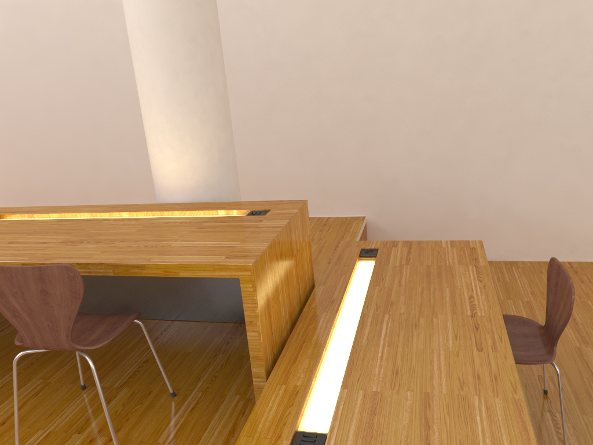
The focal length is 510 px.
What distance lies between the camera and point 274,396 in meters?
1.55

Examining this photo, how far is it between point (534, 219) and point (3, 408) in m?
3.47

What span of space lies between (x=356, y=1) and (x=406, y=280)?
2263 mm

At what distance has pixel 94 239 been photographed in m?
1.98

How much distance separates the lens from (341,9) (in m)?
3.66

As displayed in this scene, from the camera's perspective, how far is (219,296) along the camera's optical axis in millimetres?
2503

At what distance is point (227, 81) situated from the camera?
403 centimetres

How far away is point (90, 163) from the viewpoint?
14.9ft

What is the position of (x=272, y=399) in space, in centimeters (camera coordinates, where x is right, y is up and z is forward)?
(-7, -53, 154)

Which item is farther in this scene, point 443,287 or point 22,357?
point 22,357

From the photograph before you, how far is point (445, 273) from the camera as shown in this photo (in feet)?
7.57

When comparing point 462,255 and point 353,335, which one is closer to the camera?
point 353,335

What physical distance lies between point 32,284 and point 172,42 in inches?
48.9

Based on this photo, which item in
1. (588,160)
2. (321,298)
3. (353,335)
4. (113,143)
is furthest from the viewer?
(113,143)

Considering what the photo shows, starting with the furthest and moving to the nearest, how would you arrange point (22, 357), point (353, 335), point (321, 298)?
point (22, 357) → point (321, 298) → point (353, 335)

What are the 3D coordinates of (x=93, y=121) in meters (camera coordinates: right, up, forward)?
(-1.75, 0.87, 4.42)

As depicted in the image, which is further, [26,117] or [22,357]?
[26,117]

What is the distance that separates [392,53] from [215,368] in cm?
258

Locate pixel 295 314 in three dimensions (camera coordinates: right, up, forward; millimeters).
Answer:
(-6, -366, 2048)

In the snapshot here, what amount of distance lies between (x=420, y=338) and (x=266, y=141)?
103 inches

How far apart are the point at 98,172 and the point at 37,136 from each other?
2.12 ft

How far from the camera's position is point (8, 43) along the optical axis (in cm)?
439

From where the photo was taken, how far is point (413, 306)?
2.03m
